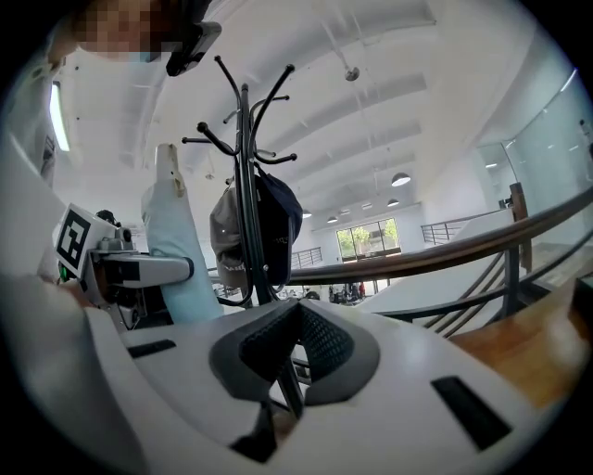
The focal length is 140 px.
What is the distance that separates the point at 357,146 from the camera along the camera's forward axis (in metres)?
3.361

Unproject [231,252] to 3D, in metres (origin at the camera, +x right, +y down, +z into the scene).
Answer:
(-0.150, 0.039, 0.292)

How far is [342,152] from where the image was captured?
3633 mm

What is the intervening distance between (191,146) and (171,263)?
376.1cm

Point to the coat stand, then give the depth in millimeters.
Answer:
[246, 185], 286 millimeters

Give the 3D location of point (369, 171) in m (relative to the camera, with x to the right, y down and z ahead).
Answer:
(2.457, -2.231, 4.347)

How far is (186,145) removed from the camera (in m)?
2.295

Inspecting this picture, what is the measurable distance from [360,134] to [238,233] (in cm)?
410.5

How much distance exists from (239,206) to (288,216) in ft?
0.367

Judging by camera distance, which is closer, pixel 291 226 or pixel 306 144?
pixel 291 226

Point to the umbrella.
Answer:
(176,250)

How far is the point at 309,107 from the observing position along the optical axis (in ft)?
7.545

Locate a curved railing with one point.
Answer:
[446, 245]

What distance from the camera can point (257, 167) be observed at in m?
0.310

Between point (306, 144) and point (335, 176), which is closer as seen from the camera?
point (306, 144)

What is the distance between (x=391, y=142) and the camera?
309.9cm

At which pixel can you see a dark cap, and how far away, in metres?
(278,223), 0.292 metres

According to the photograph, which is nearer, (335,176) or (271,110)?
(271,110)

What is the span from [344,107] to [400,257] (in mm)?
3409

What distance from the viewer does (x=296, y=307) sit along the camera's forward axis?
9.8cm

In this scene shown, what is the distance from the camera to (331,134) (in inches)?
119.44
